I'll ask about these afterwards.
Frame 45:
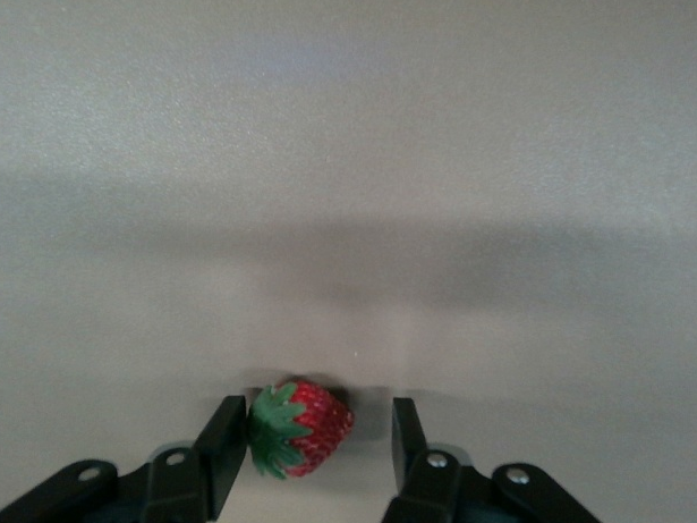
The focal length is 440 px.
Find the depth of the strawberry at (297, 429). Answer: 141 millimeters
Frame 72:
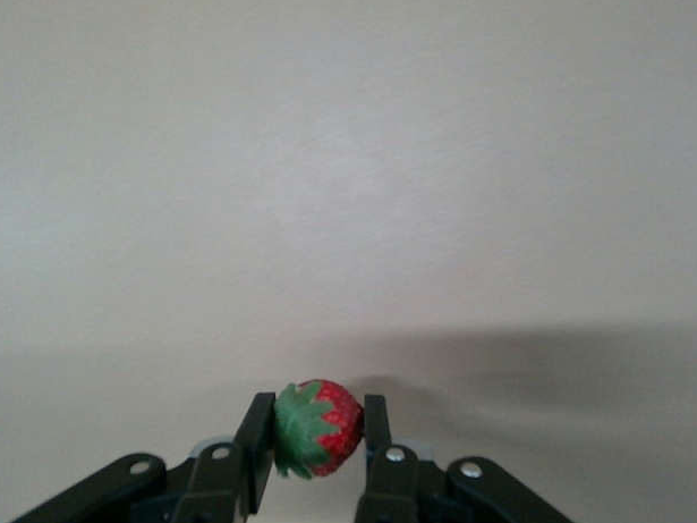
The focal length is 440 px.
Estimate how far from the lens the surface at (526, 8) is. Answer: 178 millimeters
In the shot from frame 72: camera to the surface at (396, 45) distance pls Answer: 188 millimeters
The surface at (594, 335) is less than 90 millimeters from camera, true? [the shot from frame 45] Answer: no
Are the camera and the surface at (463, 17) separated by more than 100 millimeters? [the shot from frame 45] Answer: yes
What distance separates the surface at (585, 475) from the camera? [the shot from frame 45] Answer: 166 millimeters
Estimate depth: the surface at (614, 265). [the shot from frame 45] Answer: 153 millimeters
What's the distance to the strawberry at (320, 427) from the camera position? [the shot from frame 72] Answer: 133 millimeters
